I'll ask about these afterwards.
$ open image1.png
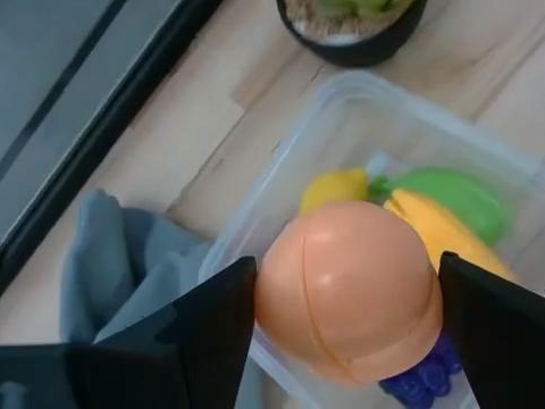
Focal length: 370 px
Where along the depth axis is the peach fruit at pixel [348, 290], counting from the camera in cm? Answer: 8.6 cm
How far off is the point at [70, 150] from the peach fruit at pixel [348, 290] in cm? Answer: 36.3 cm
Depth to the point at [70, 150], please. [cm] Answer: 37.3 cm
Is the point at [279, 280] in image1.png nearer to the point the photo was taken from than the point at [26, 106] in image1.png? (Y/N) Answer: Y
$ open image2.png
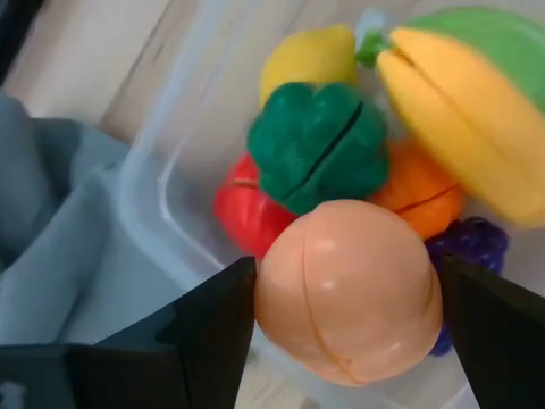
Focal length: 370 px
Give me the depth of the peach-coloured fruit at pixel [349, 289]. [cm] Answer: 8.6 cm
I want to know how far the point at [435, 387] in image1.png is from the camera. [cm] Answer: 18.3 cm
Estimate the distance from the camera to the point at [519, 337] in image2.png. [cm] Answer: 6.4 cm
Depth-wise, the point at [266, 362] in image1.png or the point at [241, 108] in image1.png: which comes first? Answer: the point at [266, 362] in image1.png
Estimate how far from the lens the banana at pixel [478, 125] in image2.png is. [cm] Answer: 10.0 cm
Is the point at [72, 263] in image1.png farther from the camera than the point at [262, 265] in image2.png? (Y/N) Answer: Y
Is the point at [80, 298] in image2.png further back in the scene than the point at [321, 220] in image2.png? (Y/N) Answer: Y
